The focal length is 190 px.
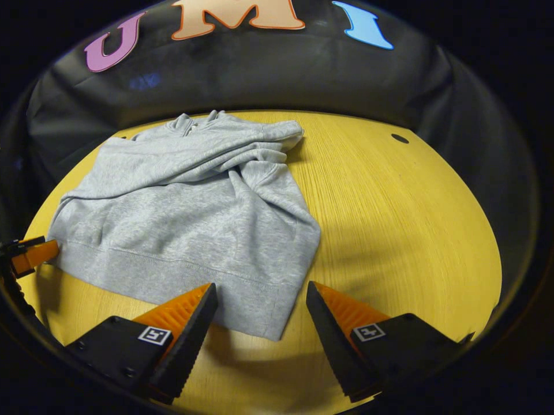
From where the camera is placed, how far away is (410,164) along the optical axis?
307 mm

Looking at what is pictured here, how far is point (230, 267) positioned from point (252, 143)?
16.4cm

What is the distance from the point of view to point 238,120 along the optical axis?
0.36m

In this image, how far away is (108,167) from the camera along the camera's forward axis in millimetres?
206

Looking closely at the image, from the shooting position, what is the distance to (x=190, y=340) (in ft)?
0.21

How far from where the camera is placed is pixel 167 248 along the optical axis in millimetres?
156

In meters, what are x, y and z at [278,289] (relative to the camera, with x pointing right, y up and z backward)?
(0.002, -0.075, -0.136)

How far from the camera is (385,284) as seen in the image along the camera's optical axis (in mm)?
146

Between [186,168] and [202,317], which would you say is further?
[186,168]

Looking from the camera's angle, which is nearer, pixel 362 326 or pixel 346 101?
pixel 362 326

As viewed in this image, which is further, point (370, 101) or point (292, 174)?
point (370, 101)

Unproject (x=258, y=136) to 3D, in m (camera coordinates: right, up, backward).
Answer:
(-0.022, 0.101, -0.216)

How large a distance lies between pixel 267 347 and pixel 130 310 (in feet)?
0.43

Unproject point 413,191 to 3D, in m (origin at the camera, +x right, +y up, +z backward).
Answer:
(0.227, 0.031, -0.246)

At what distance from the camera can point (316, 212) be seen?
0.21 m

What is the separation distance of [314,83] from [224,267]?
1.799 feet

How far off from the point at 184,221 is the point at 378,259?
0.21 m

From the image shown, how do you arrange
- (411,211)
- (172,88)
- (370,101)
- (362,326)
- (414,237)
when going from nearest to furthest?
1. (362,326)
2. (414,237)
3. (411,211)
4. (172,88)
5. (370,101)

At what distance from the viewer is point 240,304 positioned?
12.3 centimetres

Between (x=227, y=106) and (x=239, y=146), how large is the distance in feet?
1.23

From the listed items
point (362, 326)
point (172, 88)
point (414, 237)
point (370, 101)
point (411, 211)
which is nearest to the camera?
point (362, 326)

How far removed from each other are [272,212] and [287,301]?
0.10 metres

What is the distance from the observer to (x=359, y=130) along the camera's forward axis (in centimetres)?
40.7
